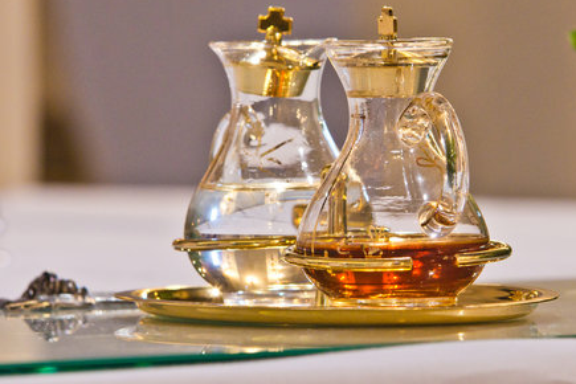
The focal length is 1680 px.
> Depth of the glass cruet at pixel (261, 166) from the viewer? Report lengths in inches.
About 30.8 inches.
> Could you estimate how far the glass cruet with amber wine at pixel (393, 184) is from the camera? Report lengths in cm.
About 71.4 centimeters.
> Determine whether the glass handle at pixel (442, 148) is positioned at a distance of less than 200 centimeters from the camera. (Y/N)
Y.
